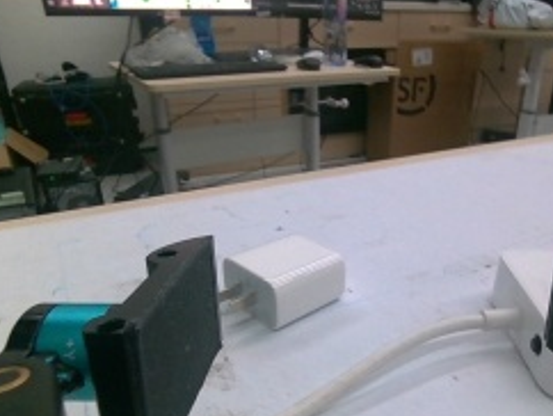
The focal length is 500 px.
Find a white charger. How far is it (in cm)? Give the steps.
Position in the image: (286, 277)
Opposite edges: (244, 296), (342, 260)
Apparent span = √((342 - 244)² + (296 - 260)²) = 104 px
Actual span ≈ 5.5 cm
Depth = focal length · actual span / apparent span = 500 · 5.5 / 104 = 26.4 cm
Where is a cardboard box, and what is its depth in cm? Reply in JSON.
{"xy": [426, 97], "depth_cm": 263.9}
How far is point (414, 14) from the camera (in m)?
2.668
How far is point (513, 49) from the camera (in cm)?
255.3
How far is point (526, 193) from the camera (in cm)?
44.5
